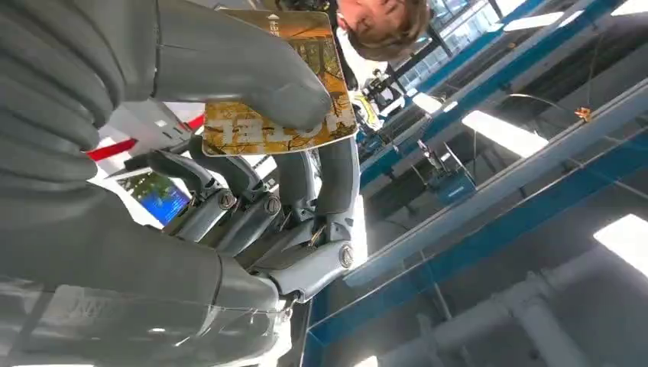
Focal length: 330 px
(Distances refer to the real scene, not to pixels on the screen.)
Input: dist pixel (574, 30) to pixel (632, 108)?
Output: 2.03 metres
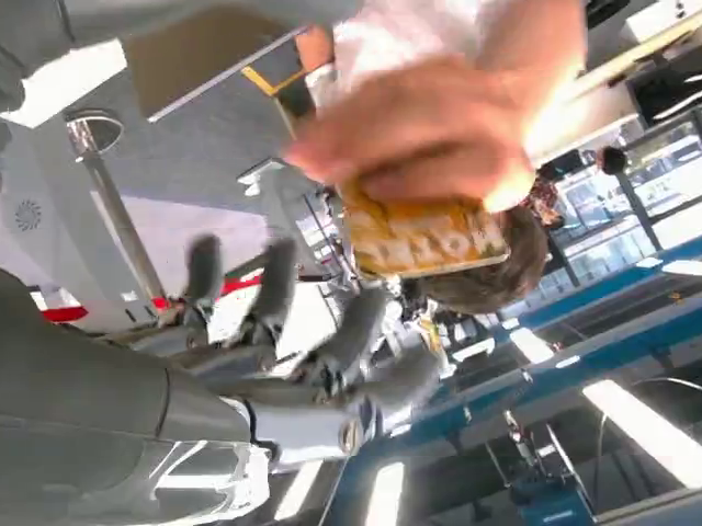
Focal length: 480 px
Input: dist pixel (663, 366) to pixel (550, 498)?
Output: 2.19 metres
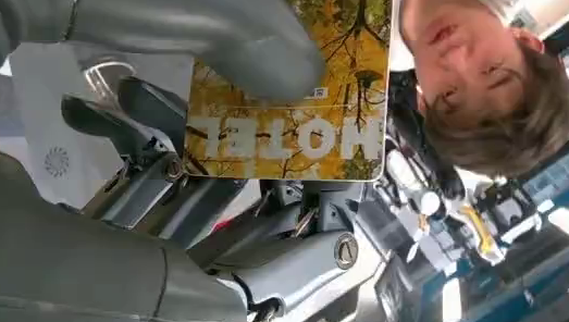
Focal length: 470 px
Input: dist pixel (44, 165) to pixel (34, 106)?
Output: 0.20 metres
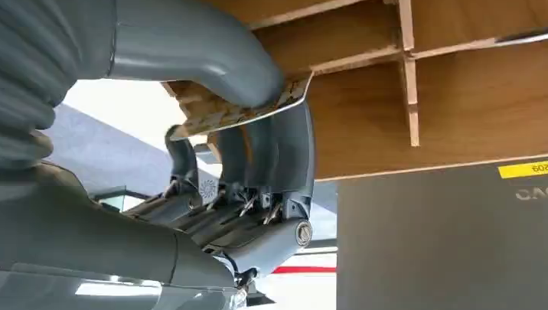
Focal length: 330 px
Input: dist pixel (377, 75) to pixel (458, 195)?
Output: 0.15 metres
